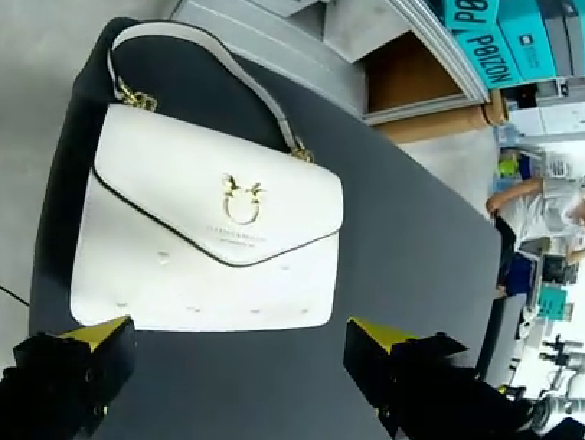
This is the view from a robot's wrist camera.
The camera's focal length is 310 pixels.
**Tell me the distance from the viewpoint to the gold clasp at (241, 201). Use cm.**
19.7 cm

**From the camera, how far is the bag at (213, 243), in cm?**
18.5 cm

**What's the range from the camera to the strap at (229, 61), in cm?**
24.6 cm

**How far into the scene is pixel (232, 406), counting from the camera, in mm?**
269 mm

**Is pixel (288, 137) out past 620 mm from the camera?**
no

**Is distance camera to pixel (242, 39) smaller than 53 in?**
yes

